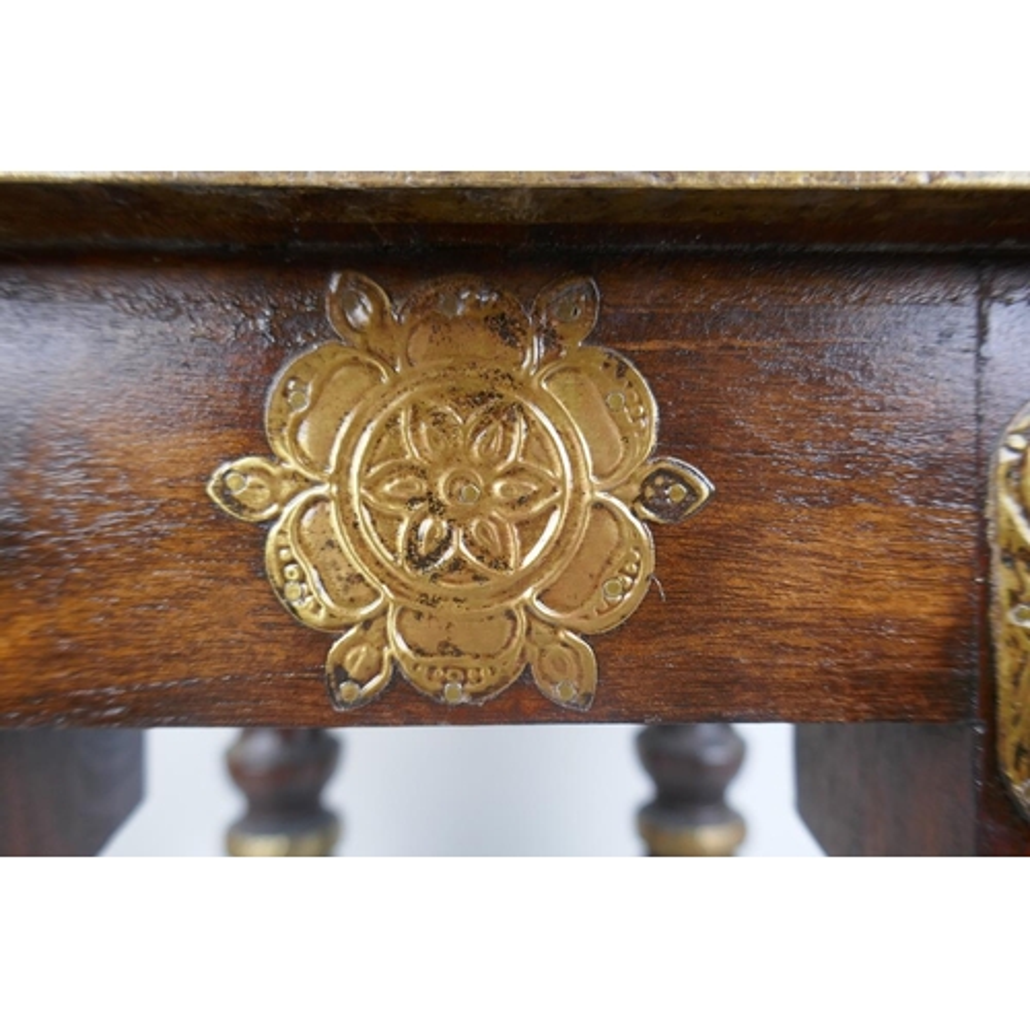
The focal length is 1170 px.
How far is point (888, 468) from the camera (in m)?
0.15
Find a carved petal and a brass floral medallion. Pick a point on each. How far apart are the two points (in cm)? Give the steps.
Carved petal: pixel (606, 408), depth ~ 14.6 cm
Brass floral medallion: pixel (460, 491), depth ~ 14.6 cm
Offset in the image plane ~ 2.1 cm
Depth offset = 14.6 - 14.6 = 0.0 cm
Straight-line distance = sqrt(offset in the image plane**2 + depth offset**2) = sqrt(2.1**2 + 0.0**2) = 2.1 cm
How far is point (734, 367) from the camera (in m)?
0.15
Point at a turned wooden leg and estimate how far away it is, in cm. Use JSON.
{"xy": [691, 790], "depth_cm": 20.9}
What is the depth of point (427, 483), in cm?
14.5
